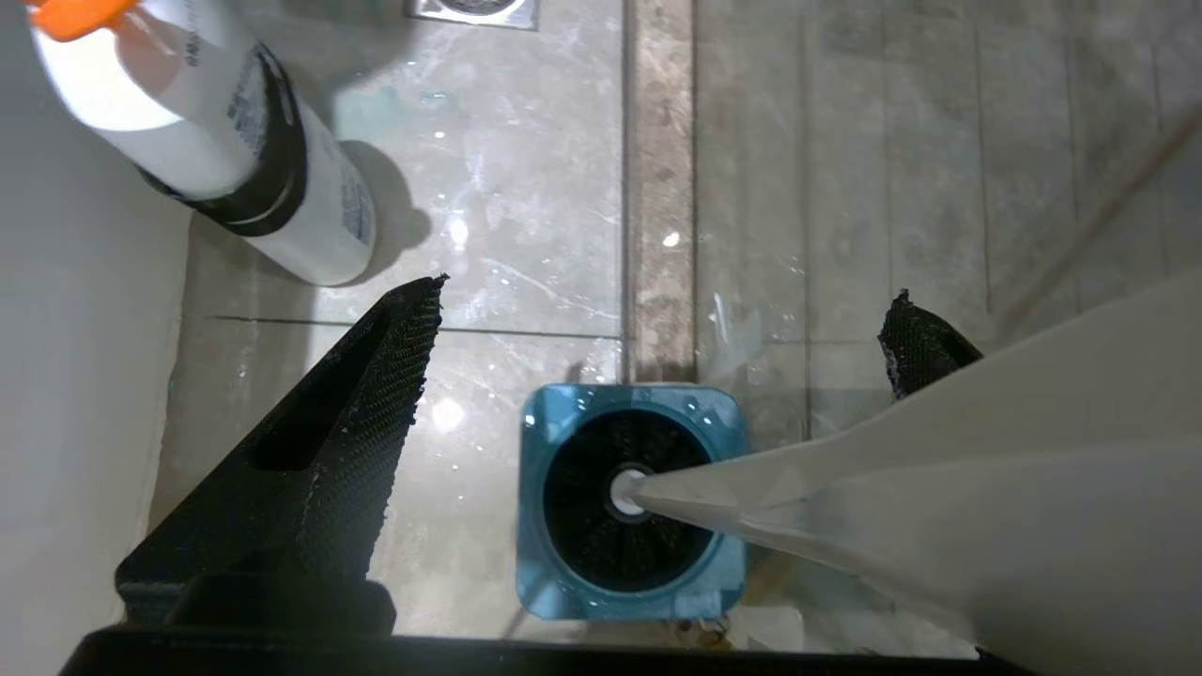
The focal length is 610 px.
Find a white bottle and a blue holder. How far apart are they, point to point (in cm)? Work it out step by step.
White bottle: pixel (164, 73), depth ≈ 20.2 cm
Blue holder: pixel (561, 597), depth ≈ 25.8 cm
Difference across the image ≈ 23.8 cm
Depth difference = 25.8 − 20.2 = 5.6 cm
Straight-line distance = √(difference across the image² + depth difference²) = √(23.8² + 5.6²) = 24.4 cm
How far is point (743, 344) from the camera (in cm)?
42.2
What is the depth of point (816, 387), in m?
0.44
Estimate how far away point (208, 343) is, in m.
0.41
